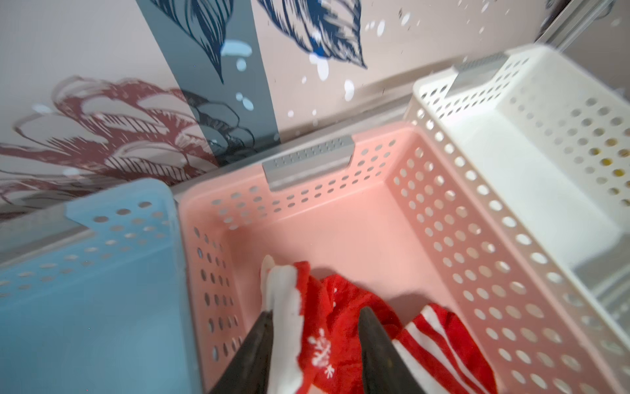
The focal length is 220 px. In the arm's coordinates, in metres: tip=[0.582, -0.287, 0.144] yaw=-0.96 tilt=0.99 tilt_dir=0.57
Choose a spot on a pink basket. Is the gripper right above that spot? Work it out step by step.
Pink basket: at (340, 232)
Where the gripper would land: (307, 321)
Error right in the image ≈ 0.036 m
Error up in the image ≈ 0.080 m
Image right, in the arm's axes = (cos(yaw), sin(yaw)) = (cos(-0.96), sin(-0.96)) = (0.574, -0.819)
Image up, in the arm's axes = (-sin(yaw), cos(yaw)) = (0.819, 0.574)
Move = error right × image right + error up × image up = 0.036 × (0.574, -0.819) + 0.080 × (0.819, 0.574) = (0.086, 0.016) m
New position = tip + move = (0.582, -0.287) + (0.086, 0.016) = (0.668, -0.271) m
Length of the move = √(0.086² + 0.016²) = 0.087 m
Lined up (within 0.02 m)? 0.087 ≥ 0.02, so no
